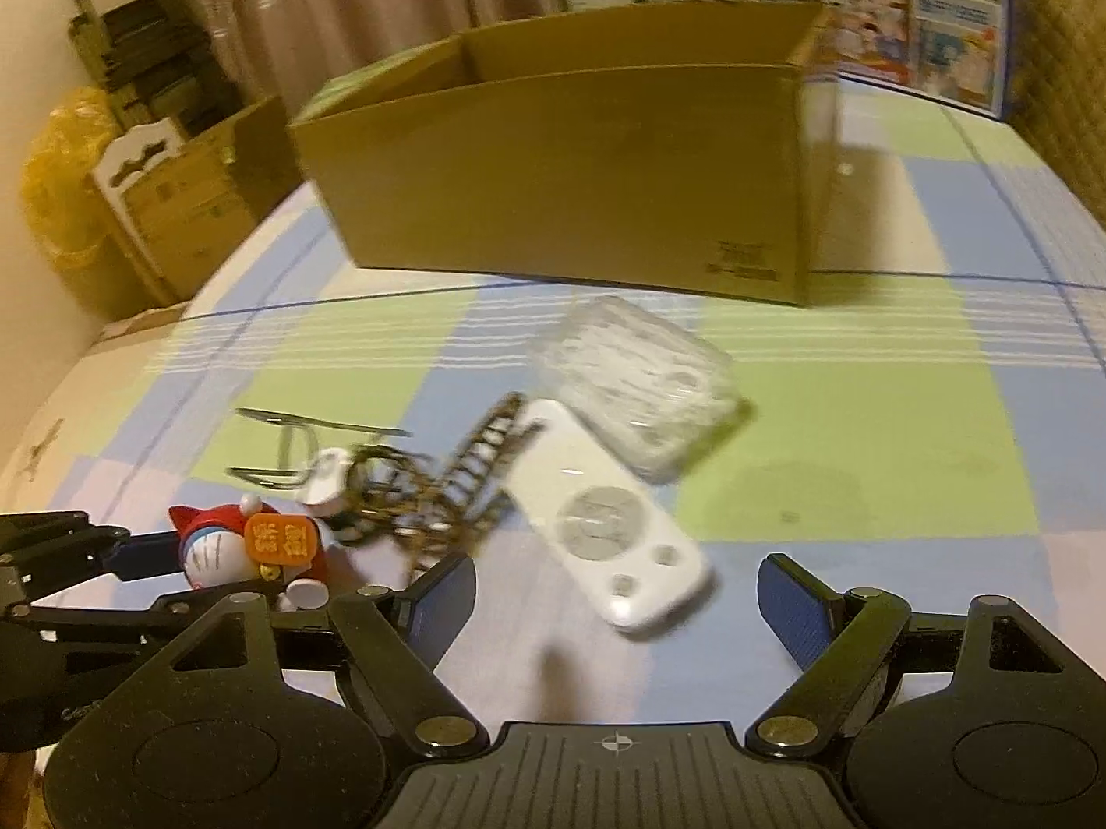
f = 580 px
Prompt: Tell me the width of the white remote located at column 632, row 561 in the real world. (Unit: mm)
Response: About 41 millimeters

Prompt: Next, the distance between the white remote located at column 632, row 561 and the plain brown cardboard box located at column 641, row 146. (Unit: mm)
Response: About 188 millimeters

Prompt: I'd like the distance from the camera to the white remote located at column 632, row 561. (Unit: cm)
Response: About 19 centimeters

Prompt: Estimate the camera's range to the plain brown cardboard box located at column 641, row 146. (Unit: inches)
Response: About 10 inches

